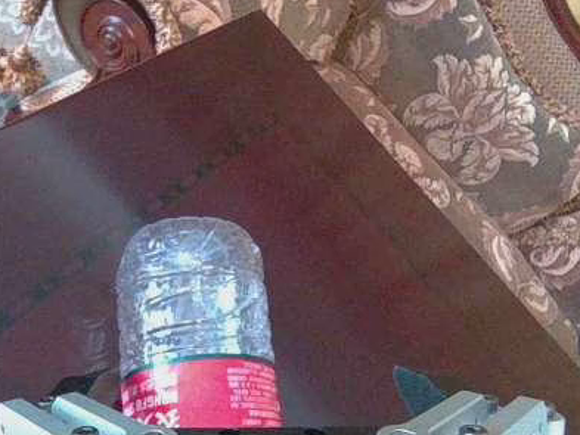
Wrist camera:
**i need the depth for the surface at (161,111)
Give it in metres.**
0.34 m

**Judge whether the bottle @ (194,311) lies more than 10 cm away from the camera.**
Yes

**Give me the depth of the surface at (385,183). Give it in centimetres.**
44 cm

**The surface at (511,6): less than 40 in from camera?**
No

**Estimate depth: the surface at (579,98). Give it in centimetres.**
140 cm

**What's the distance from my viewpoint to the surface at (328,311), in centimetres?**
34 cm

